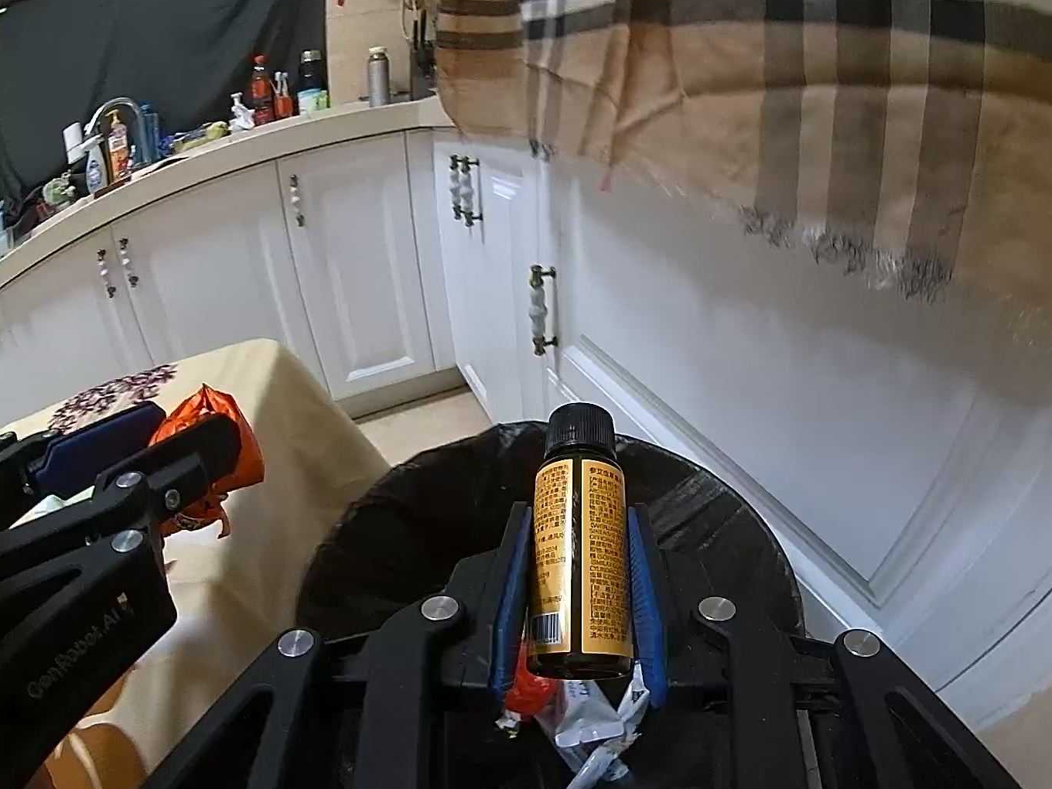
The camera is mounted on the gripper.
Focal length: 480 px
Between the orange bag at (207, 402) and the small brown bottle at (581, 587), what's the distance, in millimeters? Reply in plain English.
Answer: distance from the orange bag at (207, 402) to the small brown bottle at (581, 587) is roughly 137 mm
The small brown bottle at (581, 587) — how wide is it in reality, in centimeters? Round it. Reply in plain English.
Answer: The small brown bottle at (581, 587) has a width of 2 cm.
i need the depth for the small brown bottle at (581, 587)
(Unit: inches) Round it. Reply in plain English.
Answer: The small brown bottle at (581, 587) lies at roughly 4 in from the camera.
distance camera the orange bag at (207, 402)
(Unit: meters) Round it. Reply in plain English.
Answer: The range from the camera to the orange bag at (207, 402) is 0.13 m.
